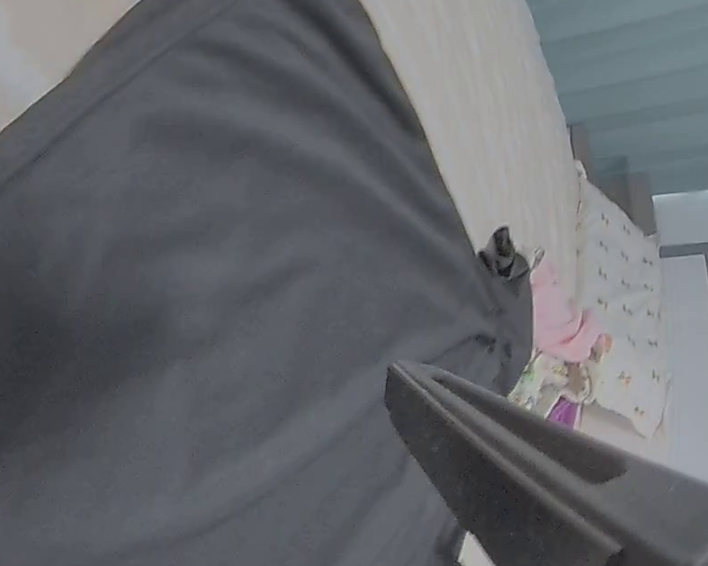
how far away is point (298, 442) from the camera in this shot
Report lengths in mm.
Depth: 264 millimeters.
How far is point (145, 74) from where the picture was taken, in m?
That's 0.159 meters.
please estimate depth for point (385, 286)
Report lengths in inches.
It's about 13.5 inches away.
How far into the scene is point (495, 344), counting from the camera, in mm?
That's 561 millimeters.
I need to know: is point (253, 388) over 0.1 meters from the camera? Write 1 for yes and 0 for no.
1
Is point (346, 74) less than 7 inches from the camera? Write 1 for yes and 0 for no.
0
